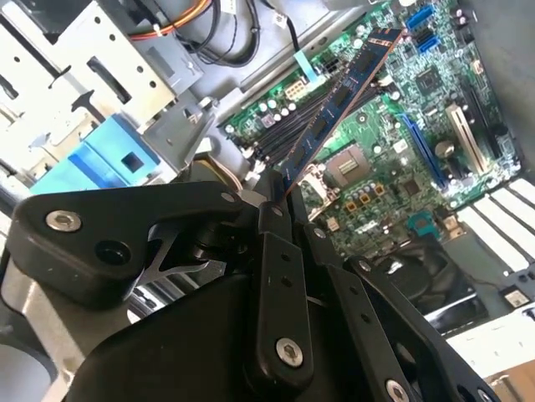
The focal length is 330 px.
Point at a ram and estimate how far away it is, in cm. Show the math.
Location: (338, 105)
Opposite edges: (284, 179), (390, 28)
Size in pixels = √((390 − 284)² + (179 − 28)²) = 184 px
Physical size ≈ 7.6 cm
Distance = focal length × physical size / size in pixels = 330 × 7.6 / 184 = 13.6 cm
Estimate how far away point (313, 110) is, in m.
0.333
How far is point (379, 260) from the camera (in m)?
0.369
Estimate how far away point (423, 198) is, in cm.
38.8
